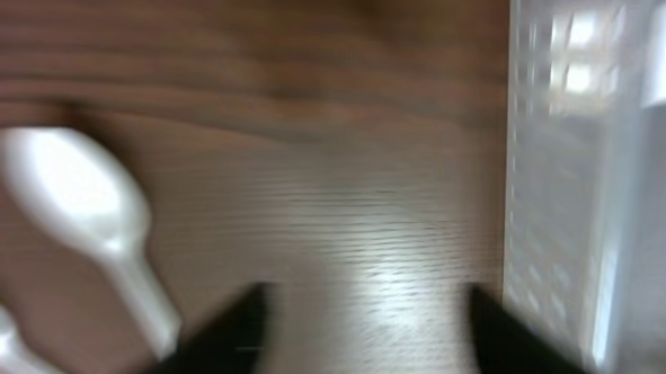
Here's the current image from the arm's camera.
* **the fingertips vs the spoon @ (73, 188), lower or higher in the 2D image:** Lower
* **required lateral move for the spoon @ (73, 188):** Left
